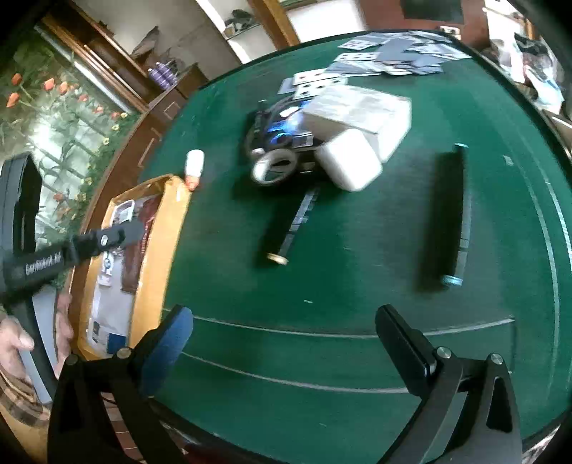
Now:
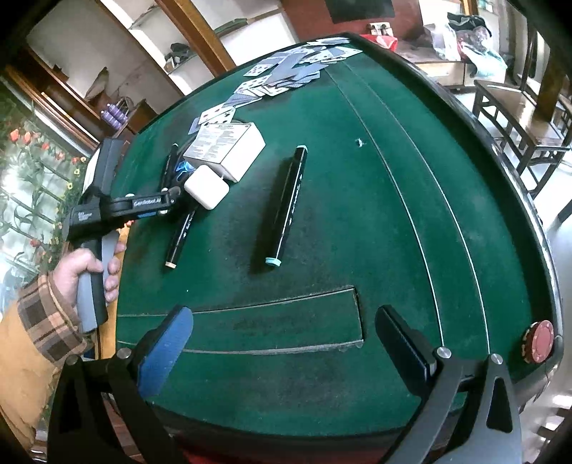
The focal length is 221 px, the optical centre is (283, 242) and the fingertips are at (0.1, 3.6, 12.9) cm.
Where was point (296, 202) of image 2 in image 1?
[472, 211]
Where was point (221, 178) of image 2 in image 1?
[374, 154]
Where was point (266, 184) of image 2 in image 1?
[423, 178]
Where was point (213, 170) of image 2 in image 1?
[367, 139]
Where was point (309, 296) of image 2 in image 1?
[479, 326]
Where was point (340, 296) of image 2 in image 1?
[501, 327]
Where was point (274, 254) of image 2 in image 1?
[453, 272]
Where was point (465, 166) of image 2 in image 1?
out of view
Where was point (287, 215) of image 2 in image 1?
[463, 224]
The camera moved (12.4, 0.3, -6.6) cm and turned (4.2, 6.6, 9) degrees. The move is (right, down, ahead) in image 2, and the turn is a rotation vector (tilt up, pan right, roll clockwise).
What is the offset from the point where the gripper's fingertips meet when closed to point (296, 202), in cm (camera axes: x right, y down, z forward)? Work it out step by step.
Same point in image 1: (472, 211)
Lens distortion: too large to triangulate
Depth by eye ≈ 23.4 cm
Right of the camera = (x - centre x) * depth / focal length = (296 - 283) * 23.4 / 221 = 1.4 cm
Down from the camera = (y - centre y) * depth / focal length = (202 - 242) * 23.4 / 221 = -4.2 cm
Offset = (right, down, depth) - fingertips = (1.4, -4.2, 23.4) - (0.1, 3.6, 12.9) = (1.3, -7.8, 10.5) cm
If I closed now, would that point be between the fingertips? no
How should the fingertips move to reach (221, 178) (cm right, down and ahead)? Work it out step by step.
Same point in image 1: (374, 154)
Lens distortion: too large to triangulate
Depth by eye ≈ 27.8 cm
Right of the camera ≈ -8.2 cm
Down from the camera ≈ -8.4 cm
Offset = (right, down, depth) - fingertips = (-8.2, -8.4, 27.8) - (0.1, 3.6, 12.9) = (-8.3, -12.0, 14.9) cm
If I closed now, would that point be between the fingertips? no
